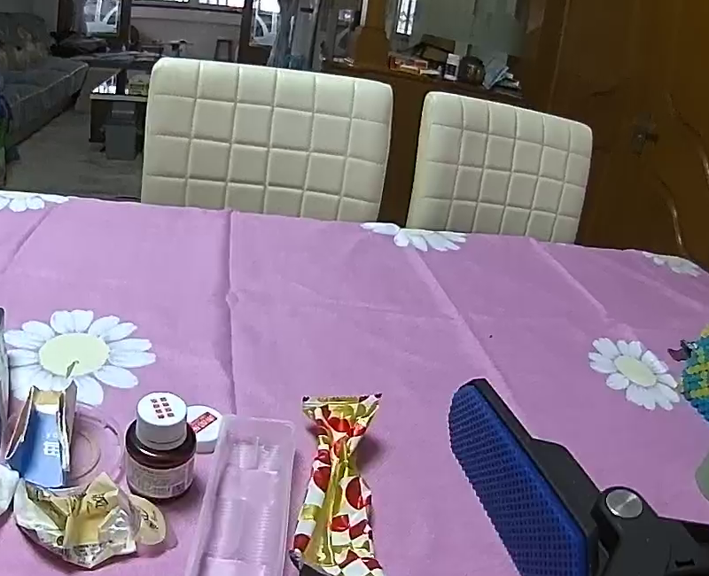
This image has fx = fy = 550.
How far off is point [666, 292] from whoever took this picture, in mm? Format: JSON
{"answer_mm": 835}
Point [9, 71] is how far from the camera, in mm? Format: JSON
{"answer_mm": 3394}
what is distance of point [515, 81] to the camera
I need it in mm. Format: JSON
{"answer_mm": 2234}
